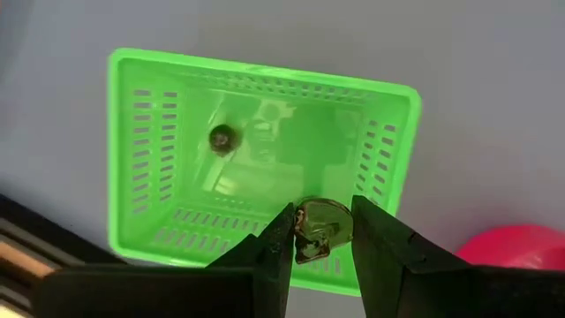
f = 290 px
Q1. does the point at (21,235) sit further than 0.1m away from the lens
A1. Yes

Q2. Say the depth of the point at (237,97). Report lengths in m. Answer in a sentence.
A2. The distance between the camera and the point at (237,97) comes out to 0.193m.

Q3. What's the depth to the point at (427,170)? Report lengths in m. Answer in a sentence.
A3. The distance from the camera to the point at (427,170) is 0.196m.

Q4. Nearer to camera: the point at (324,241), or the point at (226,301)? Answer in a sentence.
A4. In the depth comparison of the point at (324,241) and the point at (226,301), the closer one is the point at (226,301).

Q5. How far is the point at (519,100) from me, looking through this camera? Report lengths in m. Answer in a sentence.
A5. The point at (519,100) sits 0.182m from the camera.

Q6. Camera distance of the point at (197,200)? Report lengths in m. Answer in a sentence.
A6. The camera is separated from the point at (197,200) by 0.211m.

